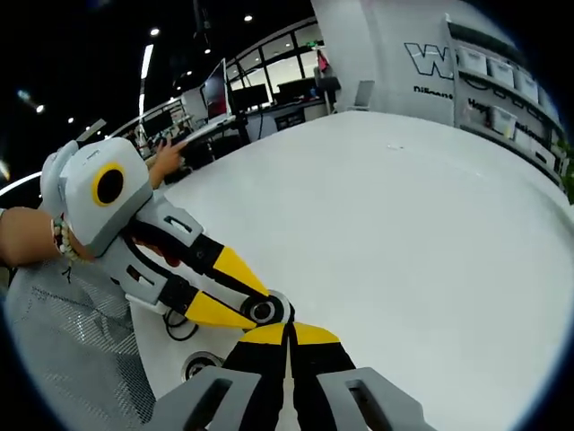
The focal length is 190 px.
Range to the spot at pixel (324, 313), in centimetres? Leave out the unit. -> 13.9
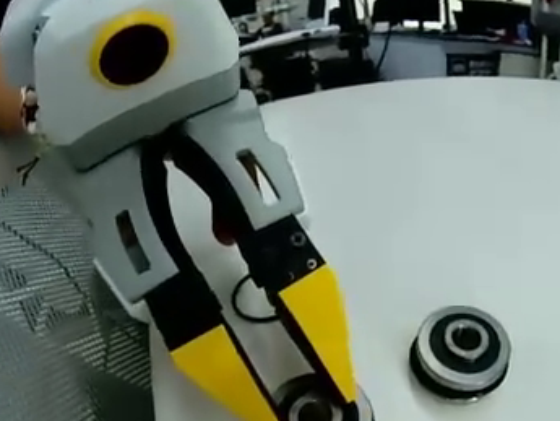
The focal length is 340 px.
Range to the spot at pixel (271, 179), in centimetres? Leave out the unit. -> 13.2
